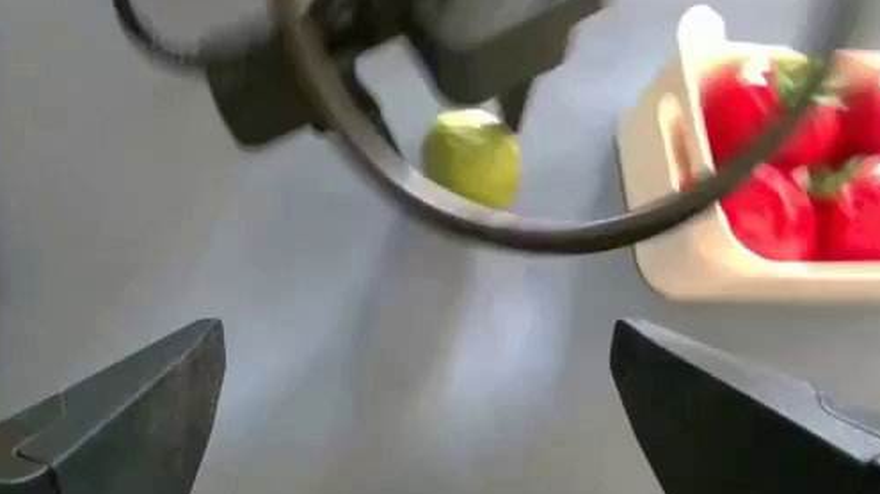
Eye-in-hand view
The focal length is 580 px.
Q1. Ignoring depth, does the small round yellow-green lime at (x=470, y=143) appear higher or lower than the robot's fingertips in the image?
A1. higher

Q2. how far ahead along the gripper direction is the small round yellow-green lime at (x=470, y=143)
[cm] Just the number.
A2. 19.8

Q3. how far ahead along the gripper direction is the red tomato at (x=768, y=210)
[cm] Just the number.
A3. 16.4

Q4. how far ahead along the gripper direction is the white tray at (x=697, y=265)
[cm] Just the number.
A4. 16.3

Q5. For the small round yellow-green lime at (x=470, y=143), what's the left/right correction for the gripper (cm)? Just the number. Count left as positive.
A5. -3.5

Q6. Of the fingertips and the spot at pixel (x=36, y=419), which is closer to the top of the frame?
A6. the fingertips

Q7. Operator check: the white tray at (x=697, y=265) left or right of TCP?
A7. right

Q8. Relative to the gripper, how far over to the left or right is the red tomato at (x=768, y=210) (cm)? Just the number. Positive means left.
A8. -17.2

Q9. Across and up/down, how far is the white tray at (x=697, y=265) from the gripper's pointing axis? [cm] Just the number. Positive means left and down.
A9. (-14.3, 4.6)

